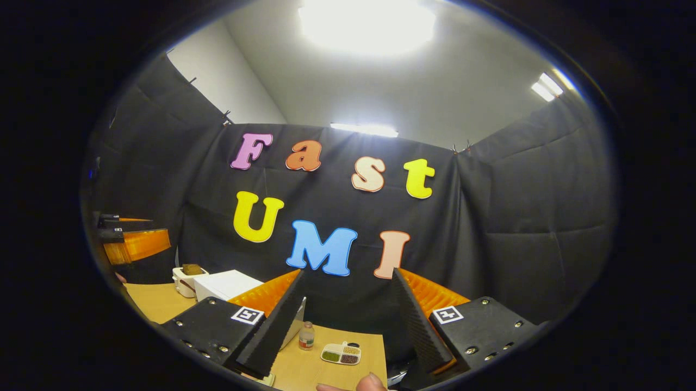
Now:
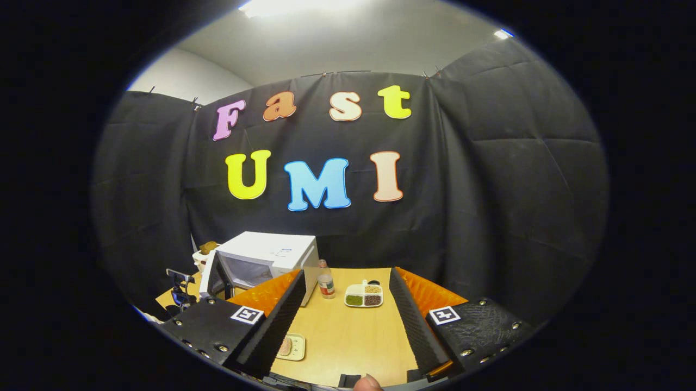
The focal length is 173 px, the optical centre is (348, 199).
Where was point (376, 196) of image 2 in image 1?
[376, 273]
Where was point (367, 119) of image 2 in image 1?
[387, 193]
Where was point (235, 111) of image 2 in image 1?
[260, 143]
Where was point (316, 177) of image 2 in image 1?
[322, 242]
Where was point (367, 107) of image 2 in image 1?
[390, 179]
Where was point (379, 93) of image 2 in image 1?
[405, 166]
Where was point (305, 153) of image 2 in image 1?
[317, 215]
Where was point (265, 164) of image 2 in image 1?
[276, 214]
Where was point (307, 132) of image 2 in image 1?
[325, 193]
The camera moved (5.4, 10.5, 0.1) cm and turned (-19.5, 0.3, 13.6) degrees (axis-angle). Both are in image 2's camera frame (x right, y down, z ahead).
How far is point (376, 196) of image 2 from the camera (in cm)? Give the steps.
Match in image 1: (376, 273)
Lens distortion: too large to triangulate
Depth ~ 88.6 cm
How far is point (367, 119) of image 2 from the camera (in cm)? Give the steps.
Match in image 1: (387, 193)
Lens distortion: too large to triangulate
Depth ~ 85.1 cm
